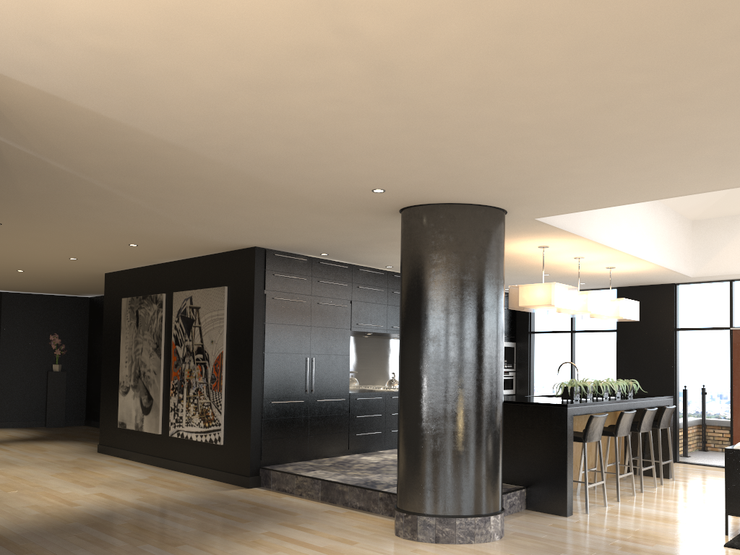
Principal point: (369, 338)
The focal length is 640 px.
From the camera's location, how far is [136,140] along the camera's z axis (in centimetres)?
383

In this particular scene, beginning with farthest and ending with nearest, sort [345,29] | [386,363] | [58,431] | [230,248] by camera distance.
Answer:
[58,431]
[386,363]
[230,248]
[345,29]

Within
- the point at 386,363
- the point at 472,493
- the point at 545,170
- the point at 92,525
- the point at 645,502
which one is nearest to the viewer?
the point at 545,170

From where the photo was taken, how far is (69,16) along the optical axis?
246cm

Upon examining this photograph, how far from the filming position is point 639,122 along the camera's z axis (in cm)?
341

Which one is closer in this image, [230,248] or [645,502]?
[645,502]

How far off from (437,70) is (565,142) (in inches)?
48.2

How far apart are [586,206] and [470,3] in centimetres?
321

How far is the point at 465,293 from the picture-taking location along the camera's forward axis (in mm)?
5160

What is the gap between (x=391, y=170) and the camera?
4323 millimetres

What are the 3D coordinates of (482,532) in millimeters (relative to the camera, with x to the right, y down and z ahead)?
(903, 1555, 5124)

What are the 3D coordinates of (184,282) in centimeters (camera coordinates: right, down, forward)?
(-239, -72, 823)

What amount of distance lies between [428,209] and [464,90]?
2.17 meters

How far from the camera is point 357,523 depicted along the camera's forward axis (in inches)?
223

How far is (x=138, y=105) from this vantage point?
3.29 meters

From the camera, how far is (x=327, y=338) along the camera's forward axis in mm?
8052

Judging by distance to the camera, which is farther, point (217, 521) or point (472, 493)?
point (217, 521)

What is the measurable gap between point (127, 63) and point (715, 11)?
7.85 ft

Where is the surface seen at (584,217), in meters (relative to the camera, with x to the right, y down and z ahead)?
(2.17, -1.23, 6.45)

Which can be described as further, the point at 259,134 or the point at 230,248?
the point at 230,248

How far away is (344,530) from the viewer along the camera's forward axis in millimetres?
5419

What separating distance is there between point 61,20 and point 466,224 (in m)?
3.37

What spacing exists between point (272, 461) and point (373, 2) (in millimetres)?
5836
